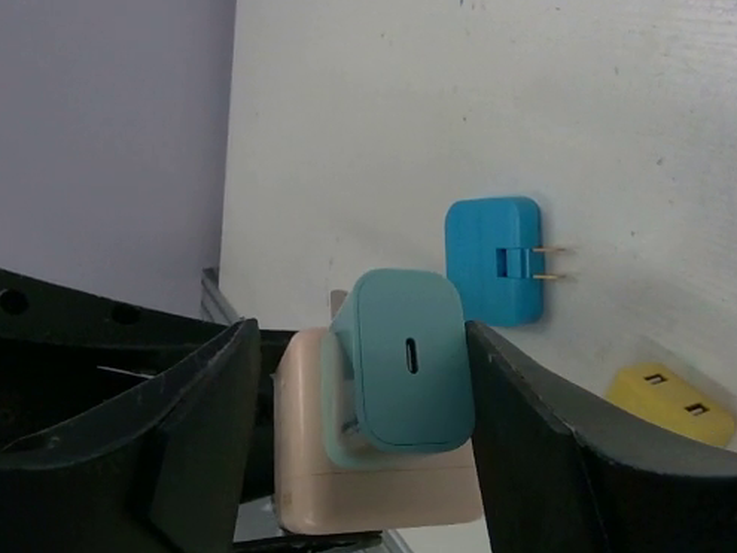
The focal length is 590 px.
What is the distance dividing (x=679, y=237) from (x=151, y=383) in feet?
0.671

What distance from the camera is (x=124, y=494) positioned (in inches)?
2.71

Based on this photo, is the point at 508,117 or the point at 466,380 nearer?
the point at 466,380

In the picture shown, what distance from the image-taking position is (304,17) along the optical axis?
0.471m

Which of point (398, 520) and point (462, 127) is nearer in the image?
point (398, 520)

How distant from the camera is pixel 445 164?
1.115ft

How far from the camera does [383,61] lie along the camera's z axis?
0.383m

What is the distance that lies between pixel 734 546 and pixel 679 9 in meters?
0.228

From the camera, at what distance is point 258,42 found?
555mm

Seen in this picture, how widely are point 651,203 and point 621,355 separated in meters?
0.066

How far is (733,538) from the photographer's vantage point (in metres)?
0.045

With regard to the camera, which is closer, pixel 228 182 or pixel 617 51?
pixel 617 51

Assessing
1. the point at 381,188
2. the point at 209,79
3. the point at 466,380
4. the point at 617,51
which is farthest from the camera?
the point at 209,79

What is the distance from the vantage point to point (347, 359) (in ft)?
0.478

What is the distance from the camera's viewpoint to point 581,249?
26.6 centimetres

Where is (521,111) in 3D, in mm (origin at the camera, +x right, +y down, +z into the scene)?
(75, -81, 287)

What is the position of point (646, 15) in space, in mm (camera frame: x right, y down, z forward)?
(110, -103, 228)

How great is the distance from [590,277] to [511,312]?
0.041m

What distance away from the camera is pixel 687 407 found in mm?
214

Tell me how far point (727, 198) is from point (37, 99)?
59.8 centimetres

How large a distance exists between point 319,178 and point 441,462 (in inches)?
13.31

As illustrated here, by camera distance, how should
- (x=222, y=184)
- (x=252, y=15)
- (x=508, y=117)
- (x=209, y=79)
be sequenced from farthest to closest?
(x=222, y=184), (x=209, y=79), (x=252, y=15), (x=508, y=117)

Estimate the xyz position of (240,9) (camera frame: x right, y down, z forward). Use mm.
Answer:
(-130, -271, 586)
